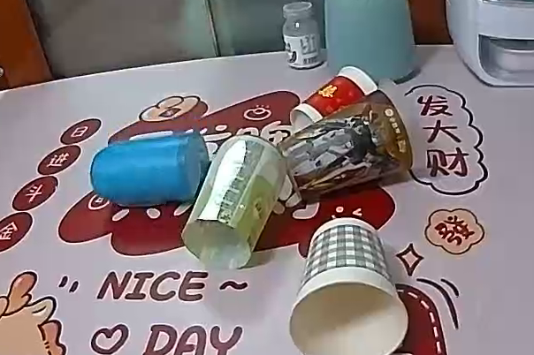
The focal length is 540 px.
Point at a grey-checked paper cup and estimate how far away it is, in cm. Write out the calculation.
Position in the image: (348, 295)
Edge pixels: (300, 281), (405, 309)
Span in the image = √((405 − 300)² + (309 − 281)²) = 109 px
Real span ≈ 6.6 cm
Depth = focal length × real span / span in the image = 540 × 6.6 / 109 = 32.7 cm
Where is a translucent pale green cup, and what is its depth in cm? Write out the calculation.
Position in the image: (233, 200)
Edge pixels: (209, 268), (266, 139)
Span in the image = √((266 − 209)² + (268 − 139)²) = 141 px
Real span ≈ 11.8 cm
Depth = focal length × real span / span in the image = 540 × 11.8 / 141 = 45.2 cm
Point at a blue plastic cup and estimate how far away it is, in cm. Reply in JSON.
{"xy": [148, 169], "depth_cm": 48.0}
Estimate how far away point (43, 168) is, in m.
0.624
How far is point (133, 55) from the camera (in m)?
0.868
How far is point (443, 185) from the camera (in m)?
0.475
